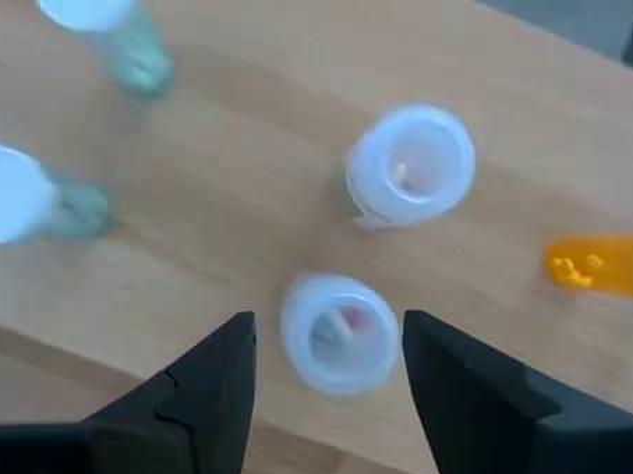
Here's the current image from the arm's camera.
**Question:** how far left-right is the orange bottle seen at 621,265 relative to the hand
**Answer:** Right 9.9 cm.

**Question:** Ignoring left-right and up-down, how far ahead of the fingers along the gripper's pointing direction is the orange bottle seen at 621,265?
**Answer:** Roughly 4.4 cm.

